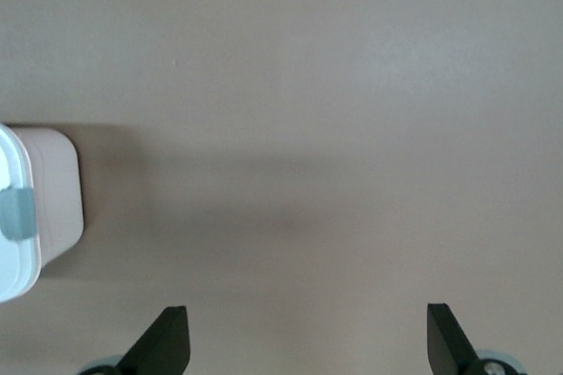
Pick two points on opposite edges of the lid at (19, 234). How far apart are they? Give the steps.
Physical size ≈ 19.9 cm
Endpoints: (19, 139), (19, 294)
Size in the image = 294 − 139 = 155 px
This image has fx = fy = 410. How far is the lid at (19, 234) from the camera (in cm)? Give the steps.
Depth = focal length × physical size ÷ size in the image = 410 × 19.9 ÷ 155 = 52.6 cm
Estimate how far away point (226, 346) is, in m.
0.679
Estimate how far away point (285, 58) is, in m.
0.598
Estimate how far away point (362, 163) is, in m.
0.619
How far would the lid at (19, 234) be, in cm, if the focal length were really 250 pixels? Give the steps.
Depth = focal length × physical size ÷ size in the image = 250 × 19.9 ÷ 155 = 32.1 cm
